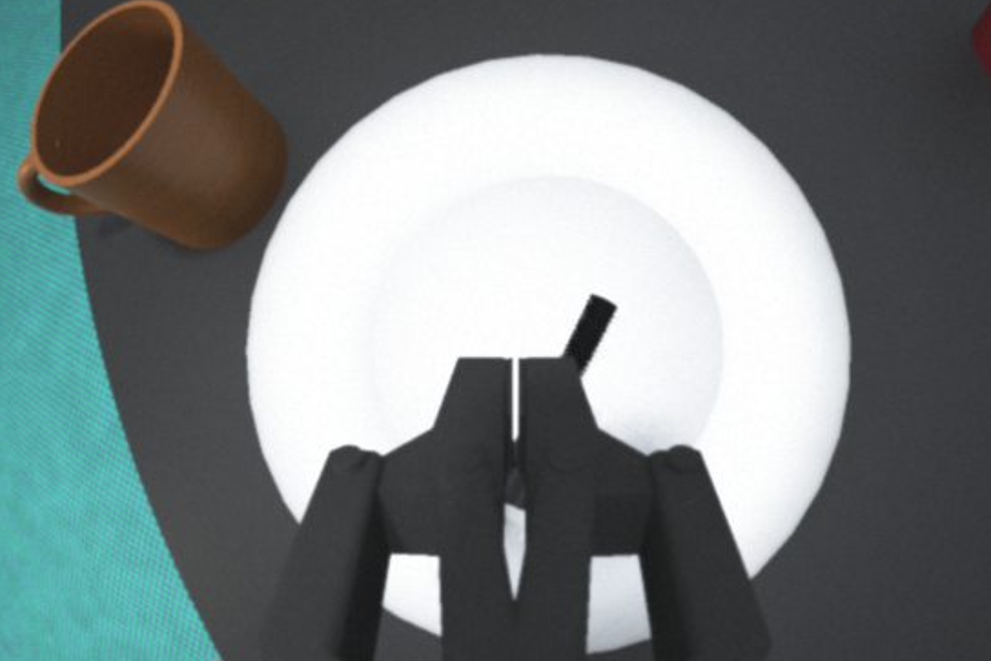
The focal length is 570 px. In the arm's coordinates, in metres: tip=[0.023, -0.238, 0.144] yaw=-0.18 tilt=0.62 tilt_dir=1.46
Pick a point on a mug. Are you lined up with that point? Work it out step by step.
Mug: at (183, 150)
Spot straight below the gripper: (530, 391)
Gap right in the picture ≈ -0.114 m
Gap up in the picture ≈ 0.078 m
Picture right, in the arm's axes = (cos(yaw), sin(yaw)) = (cos(-0.18), sin(-0.18)) = (0.984, -0.179)
Picture up, in the arm's axes = (-sin(yaw), cos(yaw)) = (0.179, 0.984)
Move = gap right × picture right + gap up × picture up = -0.114 × (0.984, -0.179) + 0.078 × (0.179, 0.984) = (-0.098, 0.097) m
Target = tip + move = (0.023, -0.238) + (-0.098, 0.097) = (-0.075, -0.141) m
Length of the move = √((-0.098)² + 0.097²) = 0.138 m
Lined up (within 0.02 m)? 0.138 ≥ 0.02, so no
